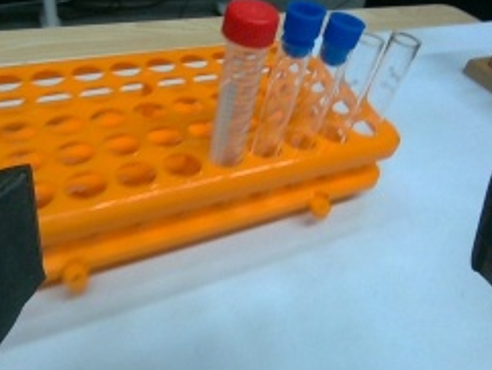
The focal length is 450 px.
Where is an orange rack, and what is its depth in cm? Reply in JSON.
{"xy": [105, 119], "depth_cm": 23.1}
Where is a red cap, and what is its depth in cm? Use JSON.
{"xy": [252, 17], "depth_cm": 16.4}
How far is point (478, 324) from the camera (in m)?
0.224
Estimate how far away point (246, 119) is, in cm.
19.8
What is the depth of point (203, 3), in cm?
203.1
